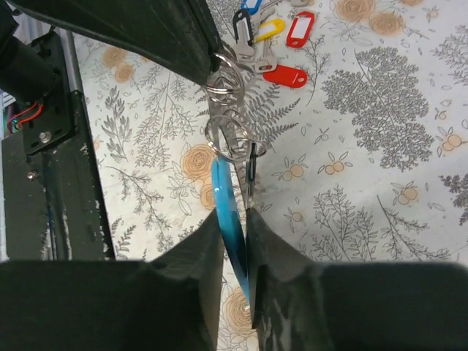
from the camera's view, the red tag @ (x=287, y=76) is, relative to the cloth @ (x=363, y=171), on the left.
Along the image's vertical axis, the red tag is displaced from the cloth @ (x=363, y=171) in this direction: up.
